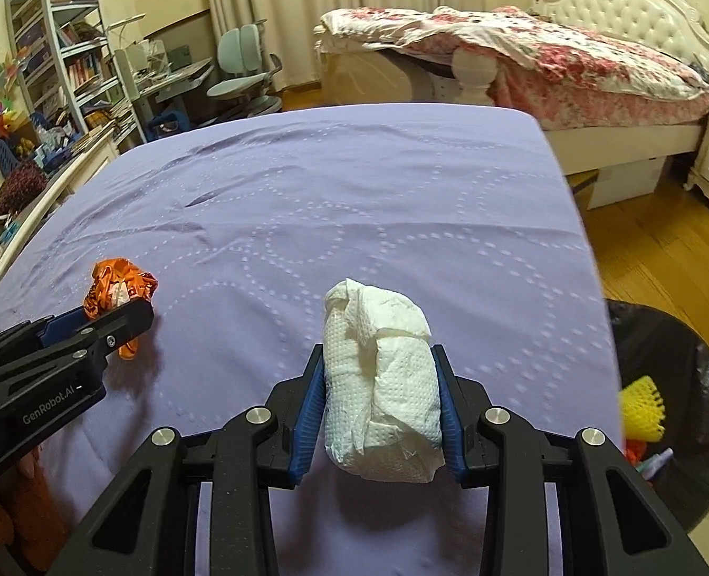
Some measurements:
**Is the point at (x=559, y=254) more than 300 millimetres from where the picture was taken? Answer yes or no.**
No.

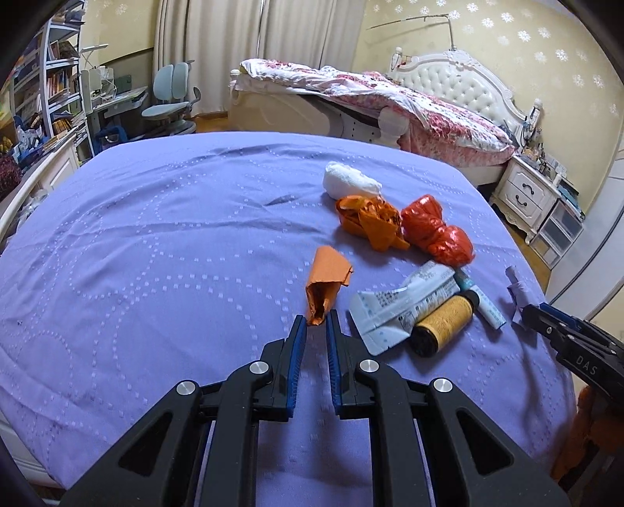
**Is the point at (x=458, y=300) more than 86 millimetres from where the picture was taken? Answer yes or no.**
Yes.

